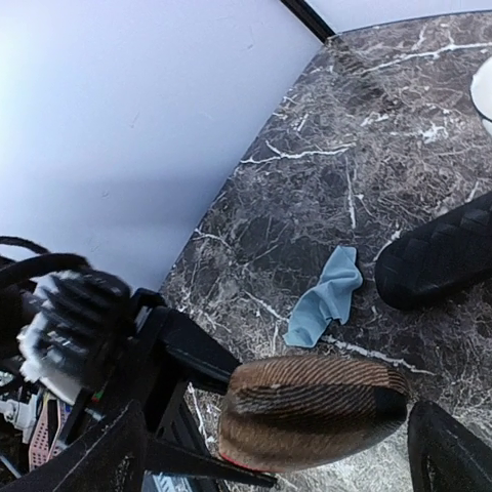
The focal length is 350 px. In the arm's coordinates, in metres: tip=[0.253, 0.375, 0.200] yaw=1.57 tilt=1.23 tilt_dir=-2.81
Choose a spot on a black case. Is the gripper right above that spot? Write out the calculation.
Black case: pixel (461, 248)
Spot straight below the gripper: (276, 425)
Error right in the picture ≈ 0.045 m
Error up in the picture ≈ 0.129 m
Picture right, in the arm's axes = (cos(yaw), sin(yaw)) = (cos(1.57), sin(1.57)) = (0.001, 1.000)
Picture up, in the arm's axes = (-sin(yaw), cos(yaw)) = (-1.000, 0.001)
Move = error right * picture right + error up * picture up = 0.045 * (0.001, 1.000) + 0.129 * (-1.000, 0.001) = (-0.129, 0.045) m
Target = tip + move = (0.253, 0.375) + (-0.129, 0.045) = (0.124, 0.420) m
Length of the move = sqrt((-0.129)^2 + 0.045^2) = 0.137 m
Lined up (within 0.02 m)? 0.137 >= 0.02, so no
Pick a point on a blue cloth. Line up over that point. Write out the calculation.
Blue cloth: pixel (324, 302)
Spot straight below the gripper: (276, 425)
Error right in the picture ≈ -0.099 m (measured in the arm's xy plane; from this camera angle, the point appears right of the landing spot)
Error up in the picture ≈ 0.148 m
Picture right, in the arm's axes = (cos(yaw), sin(yaw)) = (cos(1.57), sin(1.57)) = (0.001, 1.000)
Picture up, in the arm's axes = (-sin(yaw), cos(yaw)) = (-1.000, 0.001)
Move = error right * picture right + error up * picture up = -0.099 * (0.001, 1.000) + 0.148 * (-1.000, 0.001) = (-0.148, -0.099) m
Target = tip + move = (0.253, 0.375) + (-0.148, -0.099) = (0.105, 0.276) m
Length of the move = sqrt((-0.148)^2 + (-0.099)^2) = 0.178 m
Lined up before the move (within 0.02 m)? 0.178 >= 0.02, so no
